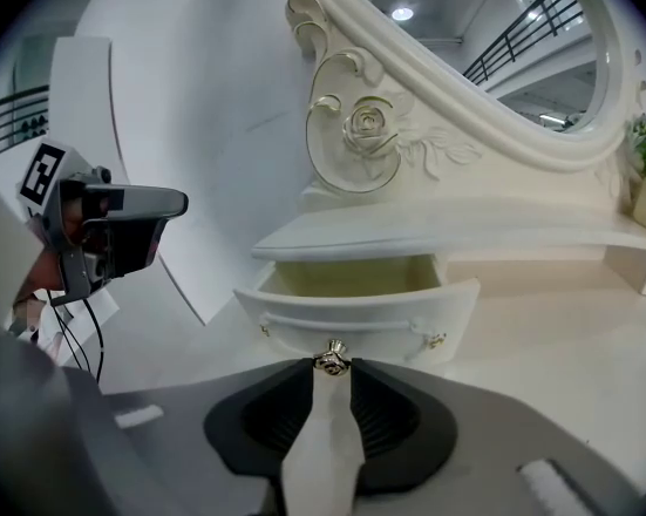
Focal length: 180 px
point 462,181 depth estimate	0.18 metres
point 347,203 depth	0.24 metres
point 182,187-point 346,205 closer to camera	Point 346,205
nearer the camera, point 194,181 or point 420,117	Point 420,117
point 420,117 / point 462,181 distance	0.09 metres
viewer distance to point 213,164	0.32 metres
